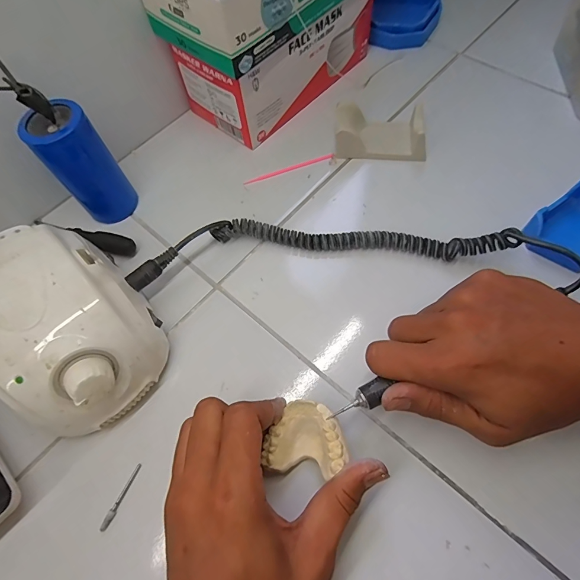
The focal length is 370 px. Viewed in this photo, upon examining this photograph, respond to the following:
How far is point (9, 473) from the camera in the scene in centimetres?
25.0

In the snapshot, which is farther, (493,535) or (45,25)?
(45,25)

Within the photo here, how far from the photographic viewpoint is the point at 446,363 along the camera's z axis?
0.212m

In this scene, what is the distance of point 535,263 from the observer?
0.310m

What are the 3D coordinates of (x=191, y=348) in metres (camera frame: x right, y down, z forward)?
(-0.081, 0.048, 0.300)

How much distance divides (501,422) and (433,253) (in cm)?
15.0

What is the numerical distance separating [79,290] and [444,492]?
0.280 metres

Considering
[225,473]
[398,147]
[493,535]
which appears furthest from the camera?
[398,147]

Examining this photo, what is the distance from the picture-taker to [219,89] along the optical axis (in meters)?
0.344

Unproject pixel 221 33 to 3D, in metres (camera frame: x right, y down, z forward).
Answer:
(-0.052, -0.194, 0.277)

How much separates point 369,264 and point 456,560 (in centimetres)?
21.7

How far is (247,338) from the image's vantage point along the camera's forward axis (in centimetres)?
30.2

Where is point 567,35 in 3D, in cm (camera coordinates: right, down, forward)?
(29.3, -26.8, 38.6)

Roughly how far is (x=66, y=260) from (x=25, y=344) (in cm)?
6.1

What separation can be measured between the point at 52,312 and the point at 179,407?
0.112m

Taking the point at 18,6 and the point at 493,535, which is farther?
the point at 18,6

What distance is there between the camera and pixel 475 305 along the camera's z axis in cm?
22.5

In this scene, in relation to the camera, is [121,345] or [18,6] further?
[18,6]

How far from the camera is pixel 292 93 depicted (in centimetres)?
37.5

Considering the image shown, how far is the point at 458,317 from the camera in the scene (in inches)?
8.71

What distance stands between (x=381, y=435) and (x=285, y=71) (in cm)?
33.3

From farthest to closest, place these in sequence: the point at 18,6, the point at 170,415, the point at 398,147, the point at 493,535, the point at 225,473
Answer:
the point at 18,6
the point at 398,147
the point at 170,415
the point at 493,535
the point at 225,473

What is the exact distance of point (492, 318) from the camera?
21.8 cm
